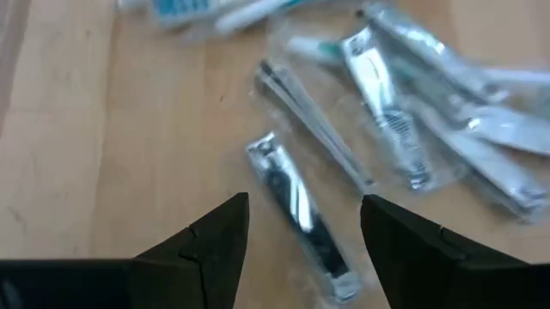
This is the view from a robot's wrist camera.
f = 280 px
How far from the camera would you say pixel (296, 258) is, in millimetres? 119 mm
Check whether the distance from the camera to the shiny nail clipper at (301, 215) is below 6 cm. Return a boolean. false
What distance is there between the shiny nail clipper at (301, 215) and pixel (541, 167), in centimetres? 11.7 cm
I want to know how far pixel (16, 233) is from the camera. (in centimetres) 11.8 cm
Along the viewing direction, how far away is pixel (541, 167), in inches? 5.1 in
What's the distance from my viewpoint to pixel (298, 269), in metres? 0.118 m
